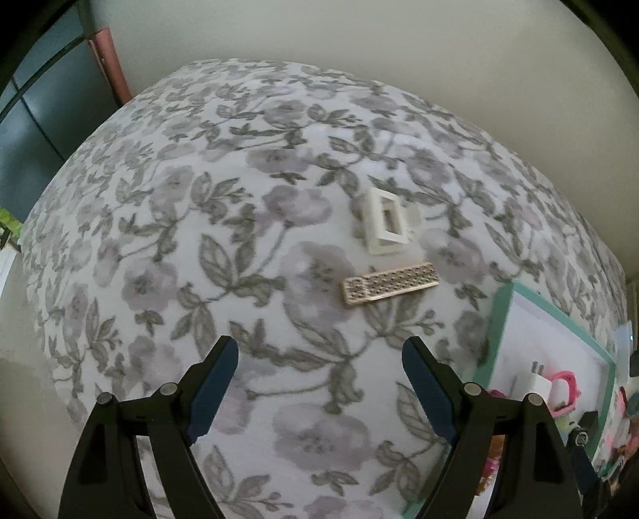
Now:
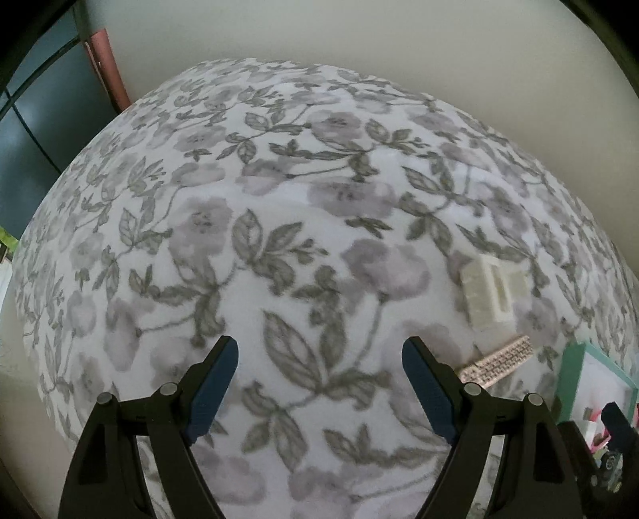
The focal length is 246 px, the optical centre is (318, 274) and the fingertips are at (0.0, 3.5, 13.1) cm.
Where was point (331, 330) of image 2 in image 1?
[245, 246]
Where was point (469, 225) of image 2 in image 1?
[380, 176]
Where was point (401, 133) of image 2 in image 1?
[338, 112]
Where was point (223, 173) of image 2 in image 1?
[193, 149]
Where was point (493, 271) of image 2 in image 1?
[383, 202]
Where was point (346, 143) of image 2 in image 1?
[287, 123]
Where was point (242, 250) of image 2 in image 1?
[196, 197]
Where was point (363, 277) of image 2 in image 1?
[275, 210]
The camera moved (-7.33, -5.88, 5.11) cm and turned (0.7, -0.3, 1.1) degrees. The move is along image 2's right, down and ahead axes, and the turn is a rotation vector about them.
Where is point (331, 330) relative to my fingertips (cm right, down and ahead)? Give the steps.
Match in image 1: (245, 246)
Lens distortion: small
With the camera's turn undone = (245, 246) rotated by (-0.7, 0.3, -1.1) degrees = (246, 250)
Shift in x = 246 - 331 = -85 px
Pixels from centre = 246 - 318 = -72 px
Depth = (focal length · move right - pixels from centre · move ahead) / shift = (246 · (-7.33) - (-72) · 5.11) / (-85) = (-1803.18 - (-367.92)) / (-85) = -1435.26 / (-85) = 16.9 cm
Right of the camera = (x - centre x) · depth / focal length = (331 - 318) · 16.9 / 246 = 0.9 cm
Down from the camera = (y - centre y) · depth / focal length = (330 - 274) · 16.9 / 246 = 3.8 cm
From the fingertips = (right, down, depth) - fingertips = (0.9, 3.8, 16.9) - (0.0, 3.5, 13.1) = (0.9, 0.3, 3.8) cm
If I closed now, would that point be between the fingertips? no
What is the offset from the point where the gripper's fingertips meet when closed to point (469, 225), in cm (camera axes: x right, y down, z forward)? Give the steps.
Match in image 1: (380, 176)
Lens distortion: too large to triangulate
Depth by eye ≈ 19.2 cm
Right of the camera ≈ 13.8 cm
Down from the camera ≈ -4.5 cm
From the fingertips = (right, down, depth) - fingertips = (13.8, -4.5, 19.2) - (0.0, 3.5, 13.1) = (13.8, -8.0, 6.1) cm
If I closed now, would that point be between the fingertips? no
